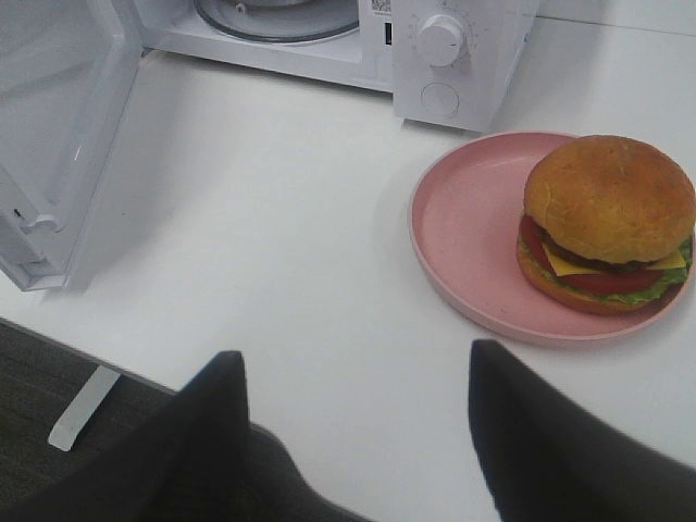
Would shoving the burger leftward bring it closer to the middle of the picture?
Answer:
yes
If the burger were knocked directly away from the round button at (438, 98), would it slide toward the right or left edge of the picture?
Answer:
right
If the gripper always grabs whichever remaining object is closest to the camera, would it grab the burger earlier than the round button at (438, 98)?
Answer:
yes
